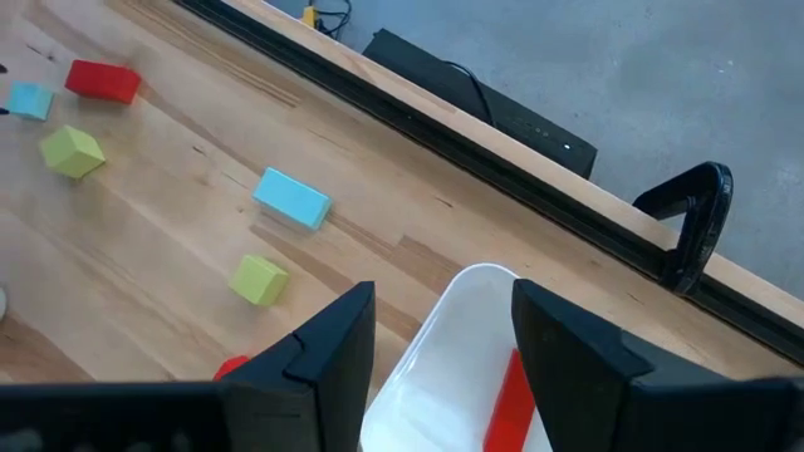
What direction should the gripper shift laterally to get closer to the red bar block at (x=506, y=433)? right
Would you say the white tray at (x=429, y=414) or the yellow-green block at (x=70, y=150) is farther from the gripper's fingertips? the yellow-green block
Which way, up or down in the image, would the yellow-green block at (x=70, y=150) have to slide to end up at the red bar block at (x=506, y=433)? down
would the gripper's fingertips end up short of the red bar block at (x=506, y=433) after going 200 mm forward? no
